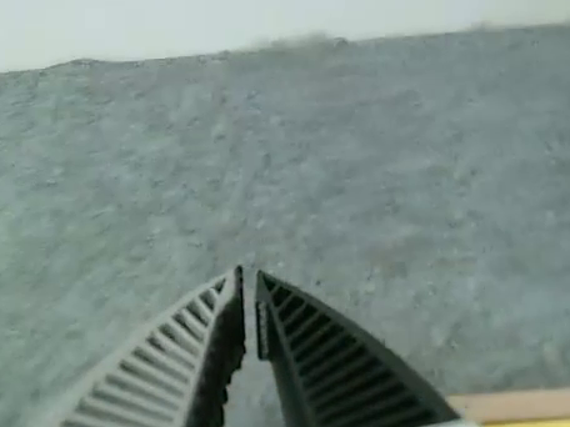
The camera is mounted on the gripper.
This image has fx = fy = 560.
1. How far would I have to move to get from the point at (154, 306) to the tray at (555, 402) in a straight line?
About 16.0 centimetres apart.
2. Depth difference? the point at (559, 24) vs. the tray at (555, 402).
About 22.1 centimetres further away.
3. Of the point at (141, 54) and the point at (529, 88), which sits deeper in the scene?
The point at (141, 54) is farther.
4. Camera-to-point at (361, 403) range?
8.8 centimetres, roughly.
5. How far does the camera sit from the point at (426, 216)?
Roughly 27.6 centimetres from the viewpoint.
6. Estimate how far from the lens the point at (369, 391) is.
The camera is 9.0 centimetres from the point at (369, 391).
